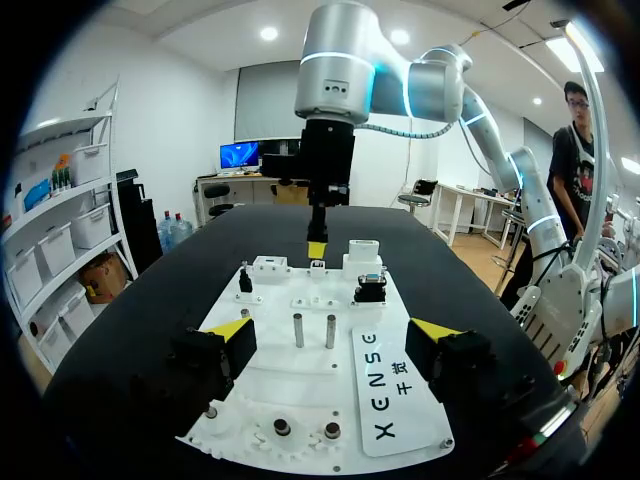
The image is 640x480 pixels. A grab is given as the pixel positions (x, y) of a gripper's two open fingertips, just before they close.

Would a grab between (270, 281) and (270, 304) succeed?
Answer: No

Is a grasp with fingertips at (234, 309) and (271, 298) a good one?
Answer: No

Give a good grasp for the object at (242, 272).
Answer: [[238, 283], [258, 300]]

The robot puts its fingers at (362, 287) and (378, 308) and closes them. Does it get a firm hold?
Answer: Yes

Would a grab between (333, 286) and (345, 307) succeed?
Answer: No

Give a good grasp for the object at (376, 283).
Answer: [[345, 298], [390, 294]]

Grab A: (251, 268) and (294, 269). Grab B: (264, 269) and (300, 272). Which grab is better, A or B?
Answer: A

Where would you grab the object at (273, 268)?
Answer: [[246, 269], [296, 270]]

